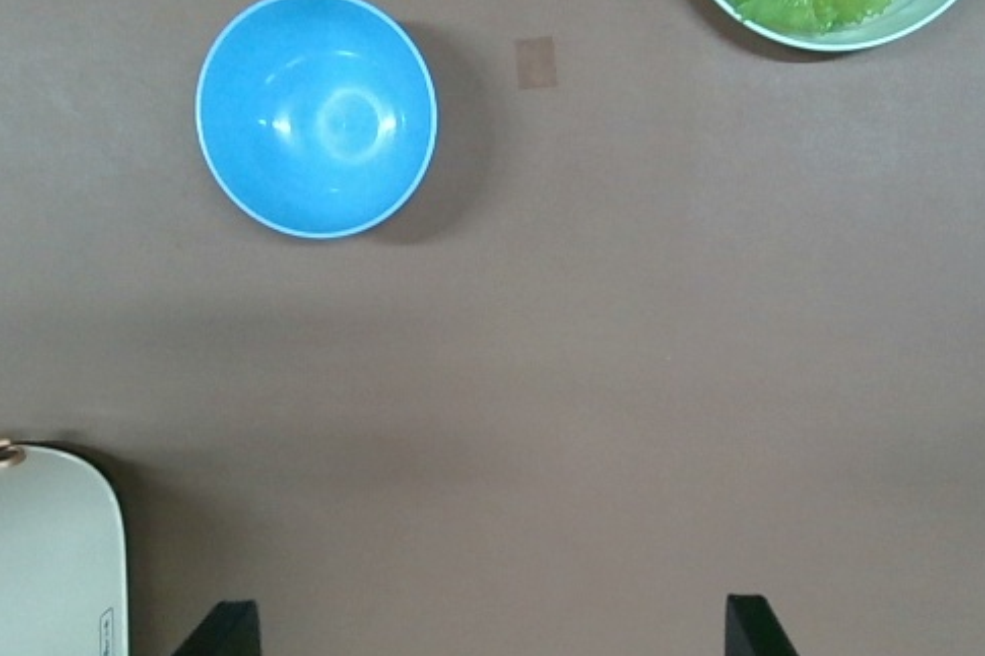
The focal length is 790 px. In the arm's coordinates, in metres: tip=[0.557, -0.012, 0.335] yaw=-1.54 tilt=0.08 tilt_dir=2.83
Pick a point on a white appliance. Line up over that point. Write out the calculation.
White appliance: pixel (5, 592)
Going straight down, the gripper lands at: (544, 327)
Error right in the image: about -0.282 m
Error up in the image: about -0.116 m
Image right, in the arm's axes = (cos(yaw), sin(yaw)) = (cos(-1.54), sin(-1.54)) = (0.031, -1.000)
Image up, in the arm's axes = (-sin(yaw), cos(yaw)) = (1.000, 0.031)
Move = error right * image right + error up * image up = -0.282 * (0.031, -1.000) + (-0.116) * (1.000, 0.031) = (-0.125, 0.278) m
Target = tip + move = (0.557, -0.012) + (-0.125, 0.278) = (0.432, 0.266) m
Length of the move = sqrt((-0.125)^2 + 0.278^2) = 0.305 m
Lined up before the move (within 0.02 m)? 0.305 >= 0.02, so no
